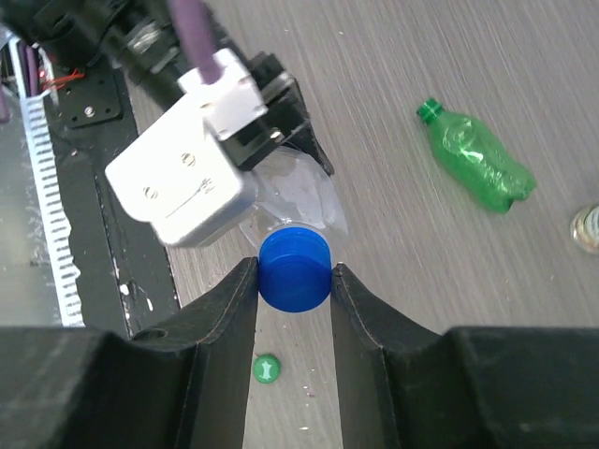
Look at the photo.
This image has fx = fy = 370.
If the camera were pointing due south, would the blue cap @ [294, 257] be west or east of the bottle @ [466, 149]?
east
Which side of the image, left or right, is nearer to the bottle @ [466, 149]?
right
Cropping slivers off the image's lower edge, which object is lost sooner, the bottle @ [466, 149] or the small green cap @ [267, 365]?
the small green cap
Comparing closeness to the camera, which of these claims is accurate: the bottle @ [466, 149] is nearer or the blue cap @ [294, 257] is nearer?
the blue cap is nearer
